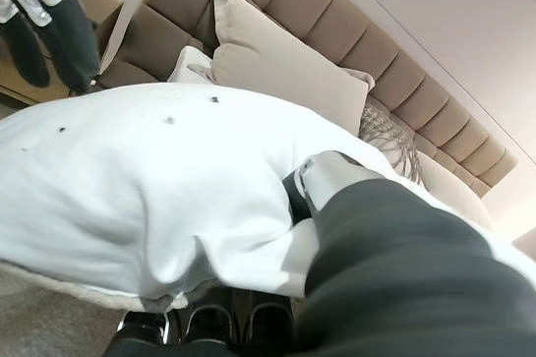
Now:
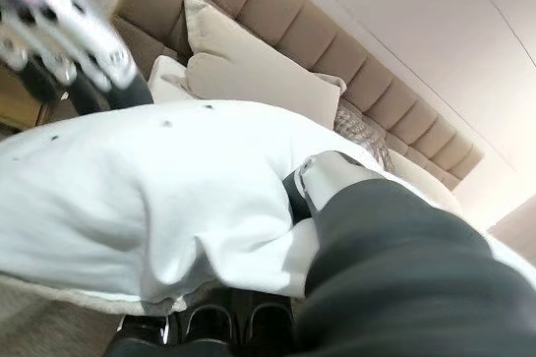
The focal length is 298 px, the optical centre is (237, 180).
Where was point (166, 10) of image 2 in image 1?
[194, 0]
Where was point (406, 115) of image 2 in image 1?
[437, 116]
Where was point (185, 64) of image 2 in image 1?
[211, 55]
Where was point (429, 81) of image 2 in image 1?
[463, 80]
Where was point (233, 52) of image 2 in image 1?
[260, 44]
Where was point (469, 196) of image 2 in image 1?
[500, 204]
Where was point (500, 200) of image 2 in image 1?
[532, 210]
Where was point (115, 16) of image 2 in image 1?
[143, 5]
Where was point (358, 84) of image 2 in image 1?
[387, 80]
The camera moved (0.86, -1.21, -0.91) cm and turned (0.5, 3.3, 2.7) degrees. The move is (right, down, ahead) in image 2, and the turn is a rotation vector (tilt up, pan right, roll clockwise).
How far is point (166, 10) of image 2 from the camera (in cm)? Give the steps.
In image 1: (194, 0)
Lens distortion: small
With the camera's turn undone = (194, 0) rotated by (-0.5, -3.3, -2.7) degrees = (168, 4)
Shift in y = 4 - 10 = -6 px, too small to triangulate
Depth ~ 94.5 cm
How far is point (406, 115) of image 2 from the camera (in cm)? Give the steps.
In image 1: (437, 116)
Lens distortion: small
With the camera's turn undone = (437, 116) rotated by (-0.5, -3.3, -2.7) degrees = (410, 112)
Shift in x = 410 - 406 = 4 px, too small to triangulate
Depth ~ 139.1 cm
